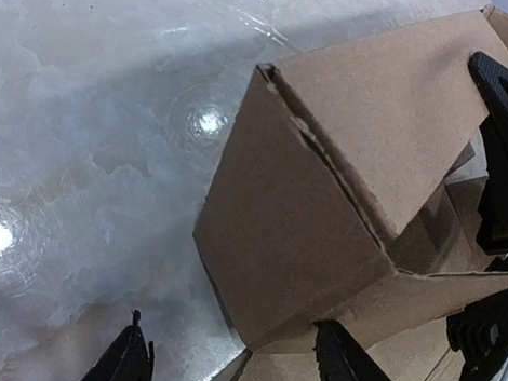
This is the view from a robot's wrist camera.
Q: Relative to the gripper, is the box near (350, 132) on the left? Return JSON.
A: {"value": false}
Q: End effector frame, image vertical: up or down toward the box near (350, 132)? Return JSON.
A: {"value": "up"}
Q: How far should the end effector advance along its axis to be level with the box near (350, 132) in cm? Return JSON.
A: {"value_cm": 2.1}
